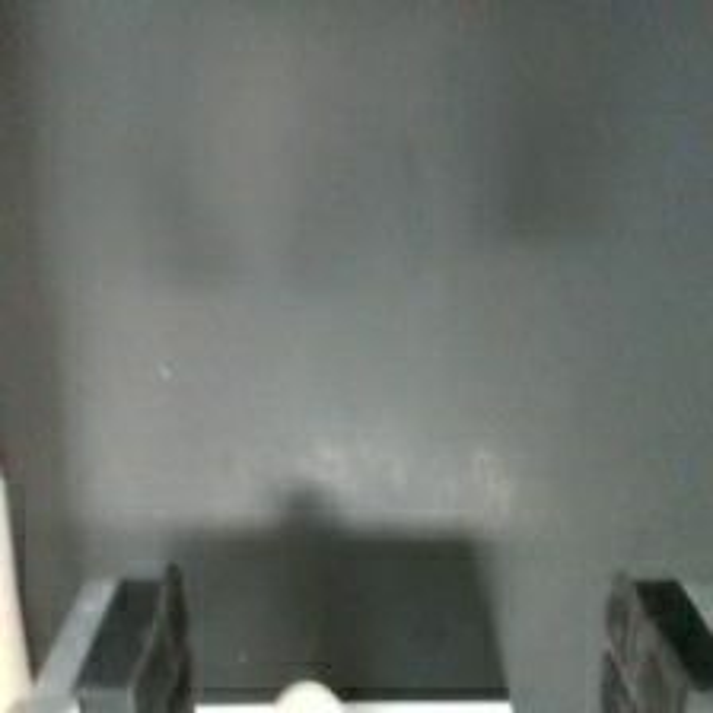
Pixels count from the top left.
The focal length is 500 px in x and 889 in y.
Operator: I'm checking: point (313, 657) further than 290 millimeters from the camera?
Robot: no
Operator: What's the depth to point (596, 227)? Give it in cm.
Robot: Depth: 10.8 centimeters.
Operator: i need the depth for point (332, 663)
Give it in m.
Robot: About 0.132 meters.
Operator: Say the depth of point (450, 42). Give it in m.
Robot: Point (450, 42) sits about 0.097 meters away.
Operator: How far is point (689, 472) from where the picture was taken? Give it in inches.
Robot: 4.9 inches from the camera.
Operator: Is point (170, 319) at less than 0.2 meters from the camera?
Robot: yes
